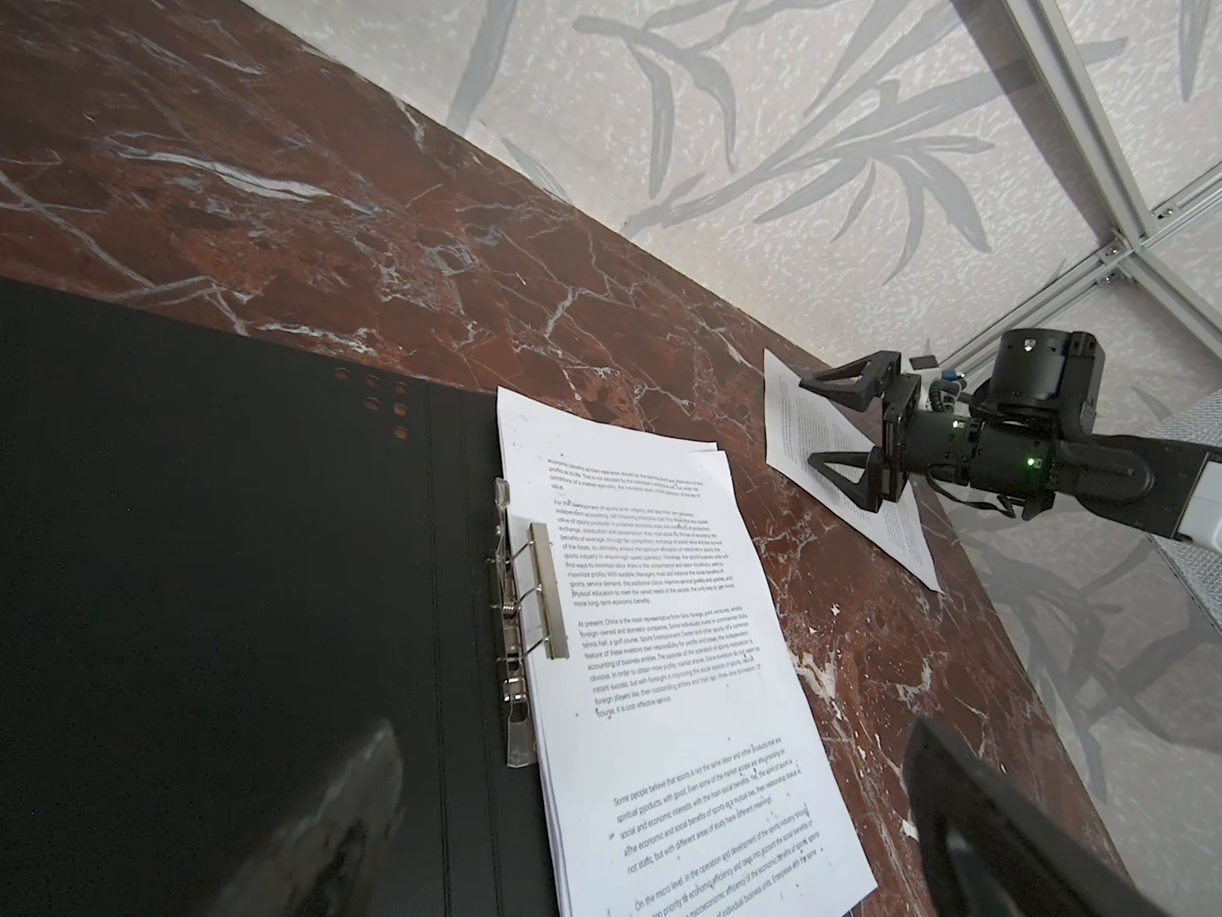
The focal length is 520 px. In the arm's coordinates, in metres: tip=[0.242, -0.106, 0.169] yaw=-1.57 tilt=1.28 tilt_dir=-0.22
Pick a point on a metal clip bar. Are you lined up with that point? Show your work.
Metal clip bar: at (546, 591)
Going straight down, the gripper lands at: (378, 858)
Gap right in the picture ~ 0.040 m
Gap up in the picture ~ 0.102 m
Picture right, in the arm's axes = (cos(yaw), sin(yaw)) = (cos(-1.57), sin(-1.57)) = (0.001, -1.000)
Picture up, in the arm's axes = (-sin(yaw), cos(yaw)) = (1.000, 0.001)
Move = gap right * picture right + gap up * picture up = 0.040 * (0.001, -1.000) + 0.102 * (1.000, 0.001) = (0.102, -0.040) m
Goal = tip + move = (0.242, -0.106) + (0.102, -0.040) = (0.344, -0.146) m
Length of the move = sqrt(0.102**2 + (-0.040)**2) = 0.110 m
Lined up (within 0.02 m)? 0.110 >= 0.02, so no
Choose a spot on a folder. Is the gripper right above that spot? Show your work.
Folder: at (196, 516)
Going straight down, the gripper lands at: (378, 858)
Gap right in the picture ~ -0.104 m
Gap up in the picture ~ 0.098 m
Picture right, in the arm's axes = (cos(yaw), sin(yaw)) = (cos(-1.57), sin(-1.57)) = (0.001, -1.000)
Picture up, in the arm's axes = (-sin(yaw), cos(yaw)) = (1.000, 0.001)
Move = gap right * picture right + gap up * picture up = -0.104 * (0.001, -1.000) + 0.098 * (1.000, 0.001) = (0.098, 0.104) m
Goal = tip + move = (0.242, -0.106) + (0.098, 0.104) = (0.340, -0.002) m
Length of the move = sqrt(0.098**2 + 0.104**2) = 0.143 m
Lined up (within 0.02 m)? 0.143 >= 0.02, so no
